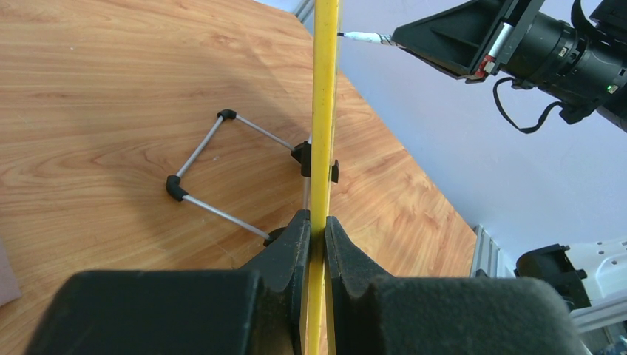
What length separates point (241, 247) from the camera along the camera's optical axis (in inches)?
11.30

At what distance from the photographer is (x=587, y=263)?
0.425 meters

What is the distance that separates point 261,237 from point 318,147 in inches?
8.64

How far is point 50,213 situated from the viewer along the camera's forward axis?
20.5cm

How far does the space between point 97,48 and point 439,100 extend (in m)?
0.674

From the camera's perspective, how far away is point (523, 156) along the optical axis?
700 mm

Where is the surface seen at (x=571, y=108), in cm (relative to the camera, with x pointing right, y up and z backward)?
(25.3, 7.2, -31.5)

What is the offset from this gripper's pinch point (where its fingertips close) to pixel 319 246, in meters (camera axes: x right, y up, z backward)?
(0.001, -0.006, 0.028)

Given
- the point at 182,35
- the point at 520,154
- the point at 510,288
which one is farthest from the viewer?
the point at 520,154

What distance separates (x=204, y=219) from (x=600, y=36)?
0.386 m

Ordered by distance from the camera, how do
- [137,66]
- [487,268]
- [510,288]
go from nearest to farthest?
[510,288] → [137,66] → [487,268]

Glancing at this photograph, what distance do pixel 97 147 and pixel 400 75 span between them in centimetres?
69.3

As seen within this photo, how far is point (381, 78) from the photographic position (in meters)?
0.809

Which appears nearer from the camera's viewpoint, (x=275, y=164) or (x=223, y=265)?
(x=223, y=265)

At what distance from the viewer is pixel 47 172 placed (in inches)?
8.59

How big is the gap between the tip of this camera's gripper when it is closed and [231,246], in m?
0.156

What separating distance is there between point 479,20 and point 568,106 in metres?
0.129

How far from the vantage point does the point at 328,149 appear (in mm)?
108

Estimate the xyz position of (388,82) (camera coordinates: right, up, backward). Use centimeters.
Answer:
(17.5, 24.7, -80.2)

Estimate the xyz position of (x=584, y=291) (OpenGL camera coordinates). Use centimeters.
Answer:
(35.0, -14.5, -41.5)

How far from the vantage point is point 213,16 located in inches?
20.31

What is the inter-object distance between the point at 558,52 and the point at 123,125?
0.391 metres

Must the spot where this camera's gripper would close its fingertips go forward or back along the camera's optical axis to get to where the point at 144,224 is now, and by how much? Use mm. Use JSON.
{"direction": "forward", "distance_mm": 92}

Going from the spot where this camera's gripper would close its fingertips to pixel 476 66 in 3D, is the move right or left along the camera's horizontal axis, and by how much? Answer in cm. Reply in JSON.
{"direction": "right", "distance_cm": 14.3}

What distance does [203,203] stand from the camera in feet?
0.934

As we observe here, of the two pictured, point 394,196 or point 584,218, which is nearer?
point 394,196

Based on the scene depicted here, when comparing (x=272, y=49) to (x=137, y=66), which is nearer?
(x=137, y=66)
